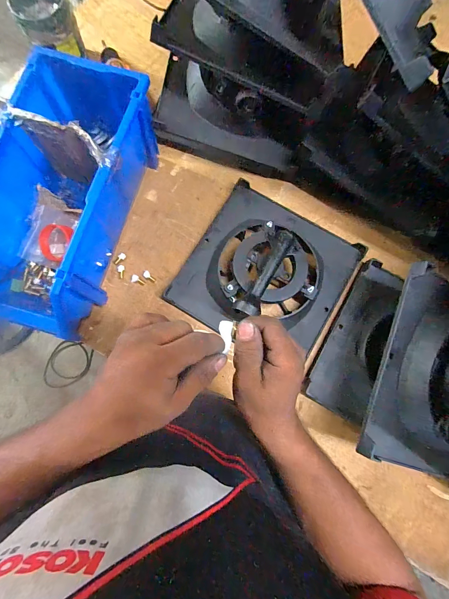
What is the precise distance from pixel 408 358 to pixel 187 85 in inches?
24.19

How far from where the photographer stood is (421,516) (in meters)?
0.533

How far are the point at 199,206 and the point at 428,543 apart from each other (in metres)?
0.763

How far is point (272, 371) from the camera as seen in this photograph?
256mm

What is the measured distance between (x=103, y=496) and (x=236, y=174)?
0.610 meters

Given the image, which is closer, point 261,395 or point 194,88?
point 261,395

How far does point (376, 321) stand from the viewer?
1.800 feet

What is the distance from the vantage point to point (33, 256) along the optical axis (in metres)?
0.523

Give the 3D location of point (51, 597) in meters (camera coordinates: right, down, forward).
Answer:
(-0.091, 0.156, 0.140)

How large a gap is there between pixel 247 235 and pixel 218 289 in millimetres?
125

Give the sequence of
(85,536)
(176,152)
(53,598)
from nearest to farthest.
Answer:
(53,598) < (85,536) < (176,152)

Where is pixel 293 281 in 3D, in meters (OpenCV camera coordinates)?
(0.125, -0.032, 0.538)

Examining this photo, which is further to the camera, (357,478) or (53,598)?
(357,478)

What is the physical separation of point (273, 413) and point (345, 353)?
1.121ft

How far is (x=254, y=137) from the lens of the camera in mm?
561

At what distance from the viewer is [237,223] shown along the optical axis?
0.597 m

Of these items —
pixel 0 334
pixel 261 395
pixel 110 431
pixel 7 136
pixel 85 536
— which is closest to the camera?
pixel 85 536

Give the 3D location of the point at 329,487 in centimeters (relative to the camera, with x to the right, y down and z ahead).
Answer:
(10.5, 19.1, 29.5)

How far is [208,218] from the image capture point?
612mm

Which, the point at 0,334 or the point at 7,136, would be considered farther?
the point at 0,334

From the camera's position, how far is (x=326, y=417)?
553 mm

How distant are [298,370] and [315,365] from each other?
323 mm

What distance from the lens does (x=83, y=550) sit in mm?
165
